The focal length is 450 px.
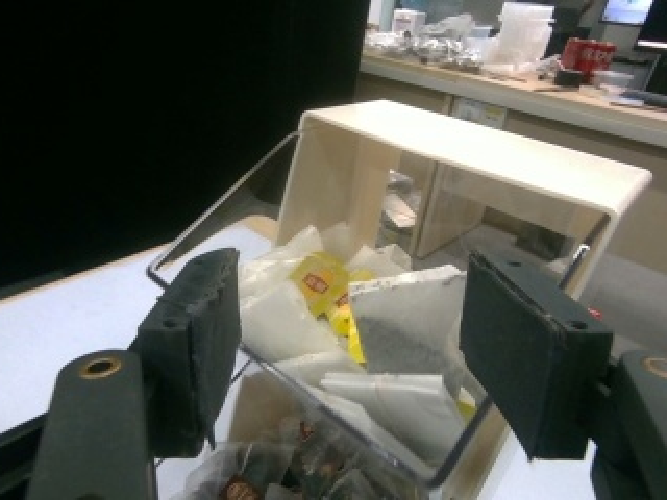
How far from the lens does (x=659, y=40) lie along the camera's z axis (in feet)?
4.699

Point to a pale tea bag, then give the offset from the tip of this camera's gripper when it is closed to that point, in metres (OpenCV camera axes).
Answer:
[405, 326], offset (0.021, 0.019, 0.039)

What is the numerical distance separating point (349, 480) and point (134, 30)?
123.6 cm

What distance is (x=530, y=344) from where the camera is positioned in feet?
0.252

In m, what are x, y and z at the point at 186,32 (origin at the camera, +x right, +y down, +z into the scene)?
(-0.411, -0.608, 1.237)

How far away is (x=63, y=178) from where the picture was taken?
1207 millimetres

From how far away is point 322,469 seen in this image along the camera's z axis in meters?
0.266

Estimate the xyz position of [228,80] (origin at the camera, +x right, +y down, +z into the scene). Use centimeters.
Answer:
(-33.3, -53.7, 141.1)

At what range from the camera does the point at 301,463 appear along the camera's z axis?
26.9 cm

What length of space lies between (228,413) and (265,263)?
0.388 ft

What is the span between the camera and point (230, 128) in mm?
1512

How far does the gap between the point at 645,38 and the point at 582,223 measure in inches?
66.57

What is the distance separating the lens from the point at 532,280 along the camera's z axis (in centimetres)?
8.6

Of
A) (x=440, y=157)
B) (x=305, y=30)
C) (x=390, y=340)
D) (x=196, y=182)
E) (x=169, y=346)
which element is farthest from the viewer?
(x=196, y=182)

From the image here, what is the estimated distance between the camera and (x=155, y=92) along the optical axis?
126.2 centimetres

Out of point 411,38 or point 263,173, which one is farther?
point 411,38

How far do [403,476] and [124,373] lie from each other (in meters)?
0.082

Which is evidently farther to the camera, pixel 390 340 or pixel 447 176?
pixel 447 176
